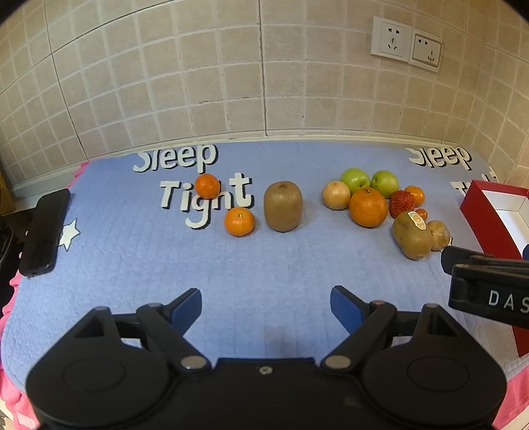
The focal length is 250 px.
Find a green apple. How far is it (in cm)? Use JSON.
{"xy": [355, 178], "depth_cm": 36.0}
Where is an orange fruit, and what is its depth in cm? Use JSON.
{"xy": [368, 205], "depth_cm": 31.2}
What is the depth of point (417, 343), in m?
0.061
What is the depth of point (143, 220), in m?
0.333
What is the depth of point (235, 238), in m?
0.323
